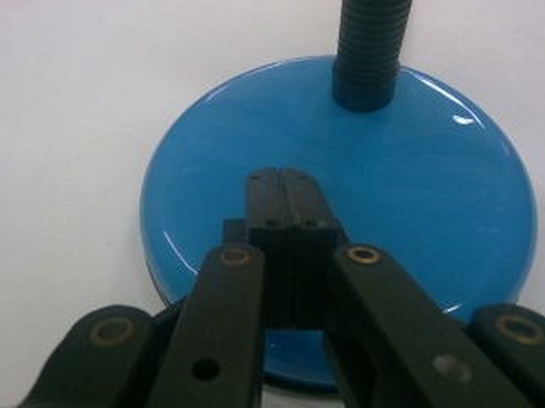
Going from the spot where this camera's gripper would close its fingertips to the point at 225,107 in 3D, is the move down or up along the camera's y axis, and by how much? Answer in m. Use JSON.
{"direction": "up", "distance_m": 0.046}

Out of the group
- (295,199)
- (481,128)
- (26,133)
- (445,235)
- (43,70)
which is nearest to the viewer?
(295,199)

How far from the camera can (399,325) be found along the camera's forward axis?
5.6 cm

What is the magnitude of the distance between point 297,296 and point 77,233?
113 mm

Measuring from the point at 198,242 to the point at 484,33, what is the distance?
0.20 metres

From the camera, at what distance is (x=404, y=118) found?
14.3cm

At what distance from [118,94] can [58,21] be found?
0.11 m

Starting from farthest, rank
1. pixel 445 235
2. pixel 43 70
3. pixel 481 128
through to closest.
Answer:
pixel 43 70, pixel 481 128, pixel 445 235

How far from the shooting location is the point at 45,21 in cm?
25.5

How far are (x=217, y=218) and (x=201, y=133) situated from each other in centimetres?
4.0

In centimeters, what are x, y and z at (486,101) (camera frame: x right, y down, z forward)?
(10.1, -4.9, 18.1)

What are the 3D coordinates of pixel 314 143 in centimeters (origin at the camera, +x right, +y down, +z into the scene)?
(1.5, -2.2, 13.8)

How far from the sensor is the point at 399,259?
4.42 inches

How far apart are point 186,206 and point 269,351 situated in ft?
0.18

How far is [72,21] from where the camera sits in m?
0.25

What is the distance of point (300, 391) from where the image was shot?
11.4 cm

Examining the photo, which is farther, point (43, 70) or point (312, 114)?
point (43, 70)

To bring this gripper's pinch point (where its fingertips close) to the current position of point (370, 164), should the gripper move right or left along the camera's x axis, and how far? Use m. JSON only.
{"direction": "right", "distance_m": 0.032}

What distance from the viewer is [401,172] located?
129 mm

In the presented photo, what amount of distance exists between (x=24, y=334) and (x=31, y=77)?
6.44 inches

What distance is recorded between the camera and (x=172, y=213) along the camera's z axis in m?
0.12

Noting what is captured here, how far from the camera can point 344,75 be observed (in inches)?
5.48

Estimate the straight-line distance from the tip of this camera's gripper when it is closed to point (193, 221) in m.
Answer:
0.03

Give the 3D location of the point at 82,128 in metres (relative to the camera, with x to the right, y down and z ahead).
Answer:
(-0.100, -0.040, 0.188)

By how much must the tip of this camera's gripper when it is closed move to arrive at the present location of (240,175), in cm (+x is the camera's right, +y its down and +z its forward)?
(-1.3, -1.6, 1.9)

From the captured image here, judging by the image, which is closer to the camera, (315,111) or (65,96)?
(315,111)

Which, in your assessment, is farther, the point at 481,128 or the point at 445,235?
the point at 481,128
